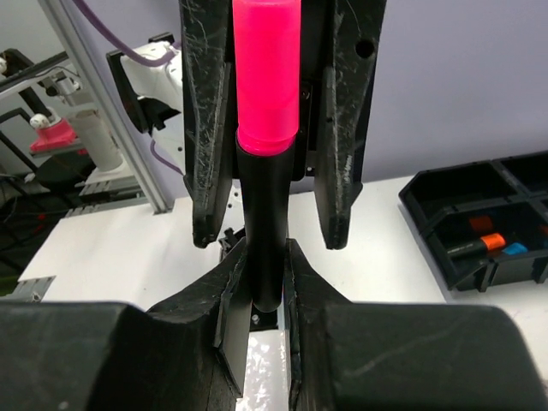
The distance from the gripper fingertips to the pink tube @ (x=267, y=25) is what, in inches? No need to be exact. 4 inches
